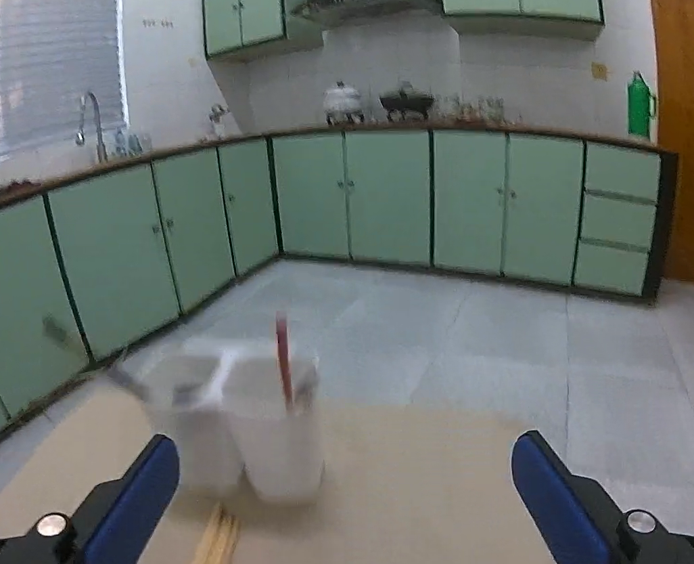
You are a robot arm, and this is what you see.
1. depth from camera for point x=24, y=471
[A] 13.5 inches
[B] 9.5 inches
A
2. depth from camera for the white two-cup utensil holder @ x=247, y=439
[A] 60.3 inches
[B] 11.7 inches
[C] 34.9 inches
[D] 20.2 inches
B
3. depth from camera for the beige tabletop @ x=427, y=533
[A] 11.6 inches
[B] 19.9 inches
A
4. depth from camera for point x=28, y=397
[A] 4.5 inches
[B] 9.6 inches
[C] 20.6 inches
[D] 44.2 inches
D
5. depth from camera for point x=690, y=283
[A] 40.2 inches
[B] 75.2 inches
B
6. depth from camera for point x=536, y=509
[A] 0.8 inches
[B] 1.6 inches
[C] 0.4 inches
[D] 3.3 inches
D
